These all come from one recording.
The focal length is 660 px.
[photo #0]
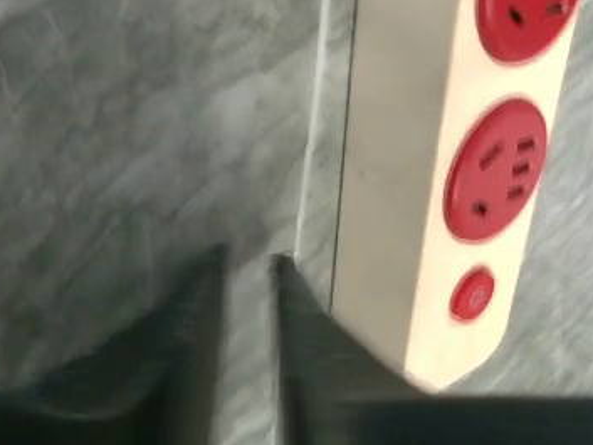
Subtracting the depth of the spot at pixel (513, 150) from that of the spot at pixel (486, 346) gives 37 millimeters.
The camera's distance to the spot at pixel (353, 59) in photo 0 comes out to 154 millimeters.
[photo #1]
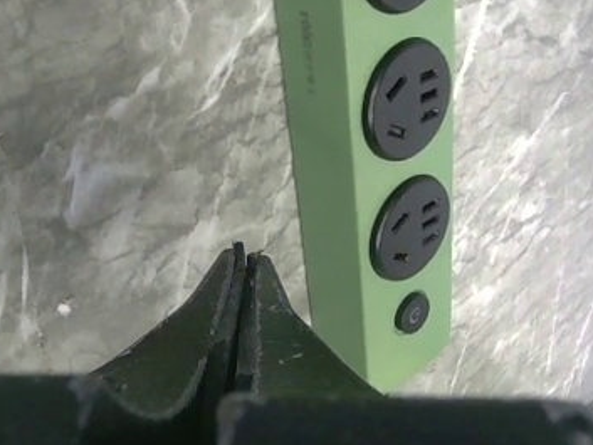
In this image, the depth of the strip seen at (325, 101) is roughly 188 millimeters.
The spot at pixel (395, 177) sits 204 millimeters from the camera.
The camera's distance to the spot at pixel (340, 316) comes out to 231 millimeters.
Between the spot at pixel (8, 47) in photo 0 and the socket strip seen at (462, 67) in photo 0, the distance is 86 millimeters.
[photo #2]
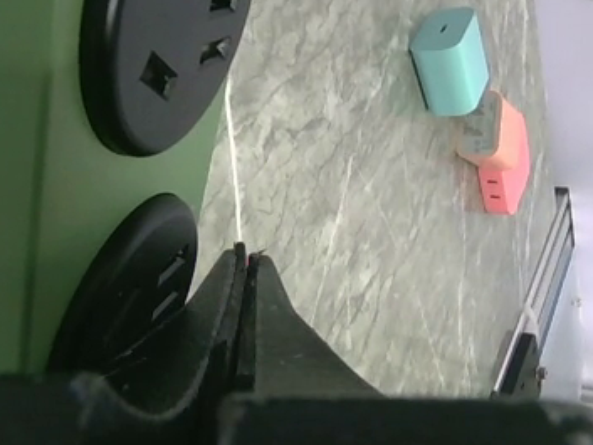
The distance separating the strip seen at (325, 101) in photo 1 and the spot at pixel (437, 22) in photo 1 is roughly 41 millimeters.
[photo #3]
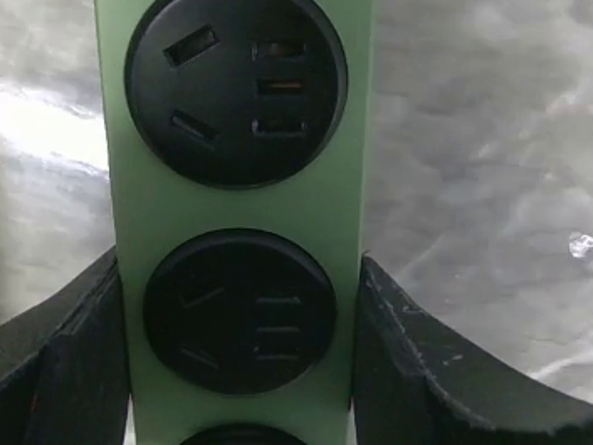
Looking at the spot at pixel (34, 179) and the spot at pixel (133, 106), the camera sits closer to the spot at pixel (133, 106).
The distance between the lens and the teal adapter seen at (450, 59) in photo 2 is 333 millimeters.
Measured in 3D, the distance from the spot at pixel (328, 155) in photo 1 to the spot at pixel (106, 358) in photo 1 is 89 millimeters.
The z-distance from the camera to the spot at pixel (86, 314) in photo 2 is 85 millimeters.
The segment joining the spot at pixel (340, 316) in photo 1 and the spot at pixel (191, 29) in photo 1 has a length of 111 millimeters.
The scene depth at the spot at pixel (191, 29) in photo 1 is 172 millimeters.
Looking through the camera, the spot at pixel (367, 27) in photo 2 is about 301 millimeters away.
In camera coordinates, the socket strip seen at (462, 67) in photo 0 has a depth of 134 millimeters.
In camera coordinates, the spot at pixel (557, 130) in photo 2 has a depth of 642 millimeters.
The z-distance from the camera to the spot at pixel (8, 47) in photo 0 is 104 millimeters.
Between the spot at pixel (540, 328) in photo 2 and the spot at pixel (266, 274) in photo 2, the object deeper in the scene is the spot at pixel (540, 328) in photo 2.
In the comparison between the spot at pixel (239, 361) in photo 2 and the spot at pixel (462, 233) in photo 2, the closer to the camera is the spot at pixel (239, 361) in photo 2.
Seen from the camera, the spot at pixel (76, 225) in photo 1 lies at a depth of 171 millimeters.
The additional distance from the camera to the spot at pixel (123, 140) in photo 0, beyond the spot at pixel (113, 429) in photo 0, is 72 millimeters.
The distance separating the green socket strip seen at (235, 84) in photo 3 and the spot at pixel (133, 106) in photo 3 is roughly 17 millimeters.
